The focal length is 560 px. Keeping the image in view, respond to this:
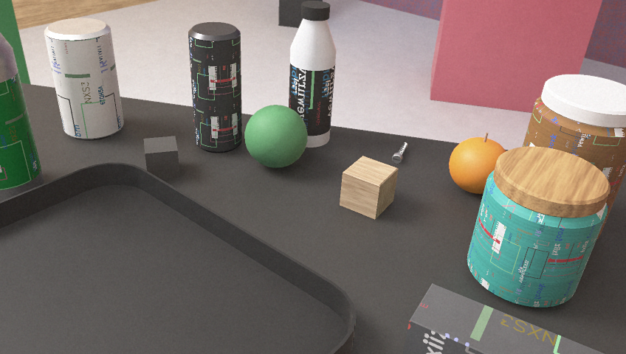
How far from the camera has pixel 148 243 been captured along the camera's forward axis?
0.48 meters

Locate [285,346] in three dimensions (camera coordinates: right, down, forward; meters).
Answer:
(-0.020, 0.120, 0.396)

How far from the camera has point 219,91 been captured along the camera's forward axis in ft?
1.92

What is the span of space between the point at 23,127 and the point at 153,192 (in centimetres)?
12.9

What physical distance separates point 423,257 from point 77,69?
39.9cm

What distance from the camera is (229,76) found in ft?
1.91

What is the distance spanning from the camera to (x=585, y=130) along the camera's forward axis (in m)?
0.45

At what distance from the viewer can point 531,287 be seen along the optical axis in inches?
16.93

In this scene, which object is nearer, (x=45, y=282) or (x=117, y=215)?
(x=45, y=282)

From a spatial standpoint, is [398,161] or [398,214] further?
[398,161]

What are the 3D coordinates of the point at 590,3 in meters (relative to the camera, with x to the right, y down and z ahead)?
(1.178, -0.739, 2.389)

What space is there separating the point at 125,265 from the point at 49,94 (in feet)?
1.24

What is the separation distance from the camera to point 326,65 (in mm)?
602

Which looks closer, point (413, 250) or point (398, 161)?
point (413, 250)

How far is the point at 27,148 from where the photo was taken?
52.2 cm

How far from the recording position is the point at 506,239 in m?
0.42

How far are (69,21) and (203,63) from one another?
16.5 centimetres
